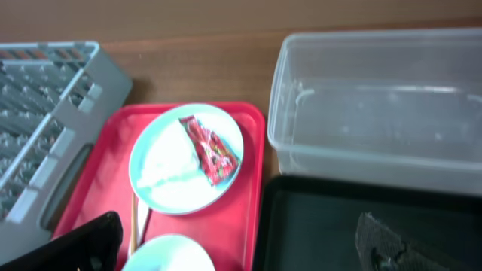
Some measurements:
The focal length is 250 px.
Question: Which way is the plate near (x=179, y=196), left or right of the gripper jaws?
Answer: left

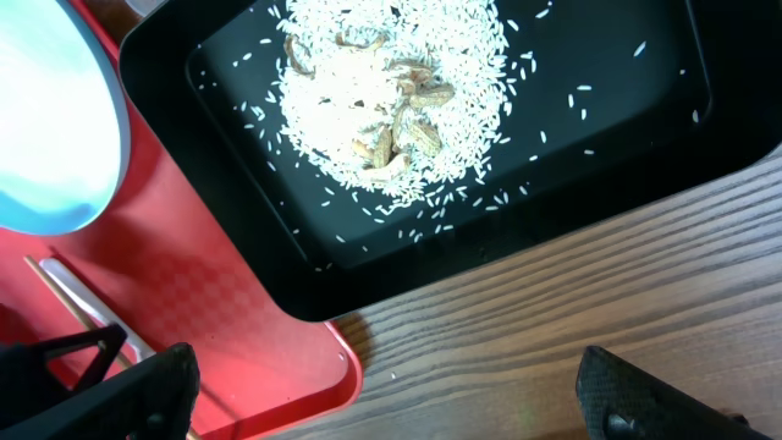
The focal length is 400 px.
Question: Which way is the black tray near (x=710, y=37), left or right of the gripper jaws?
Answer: right

